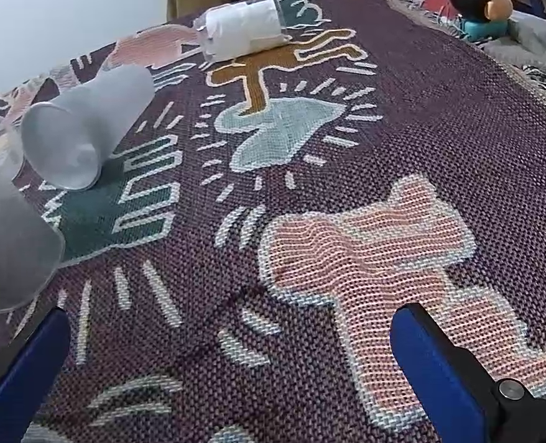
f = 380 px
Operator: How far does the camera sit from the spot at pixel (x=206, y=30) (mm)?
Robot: 393 mm
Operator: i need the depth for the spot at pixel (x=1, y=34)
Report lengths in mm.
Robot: 1402 mm
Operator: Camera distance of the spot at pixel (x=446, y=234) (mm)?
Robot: 187 mm
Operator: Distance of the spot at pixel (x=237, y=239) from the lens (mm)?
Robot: 211 mm
